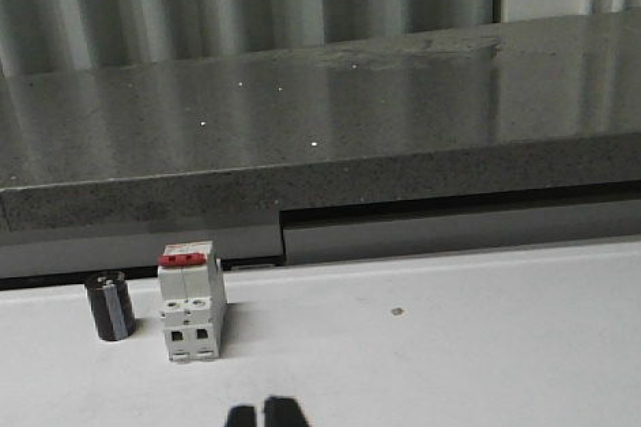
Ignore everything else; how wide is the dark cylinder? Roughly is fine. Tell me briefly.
1 inch, roughly.
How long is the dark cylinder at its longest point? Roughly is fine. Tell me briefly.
About 2 inches.
